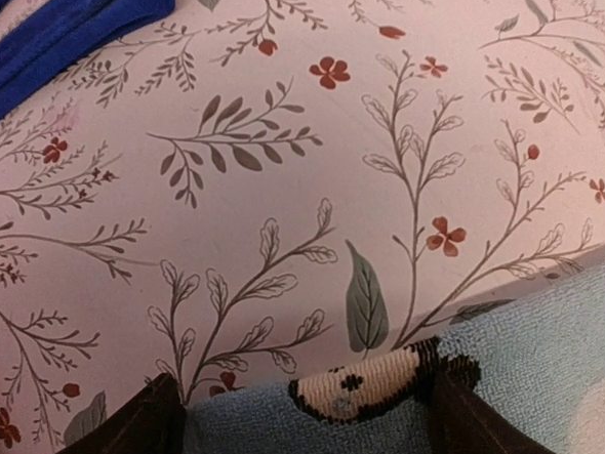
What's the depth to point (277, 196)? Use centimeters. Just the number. 11.8
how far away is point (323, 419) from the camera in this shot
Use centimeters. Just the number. 9.0
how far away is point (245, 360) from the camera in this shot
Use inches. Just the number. 4.1
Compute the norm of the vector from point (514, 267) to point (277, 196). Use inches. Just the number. 3.5
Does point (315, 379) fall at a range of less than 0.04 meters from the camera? No.
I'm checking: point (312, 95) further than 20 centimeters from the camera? No.
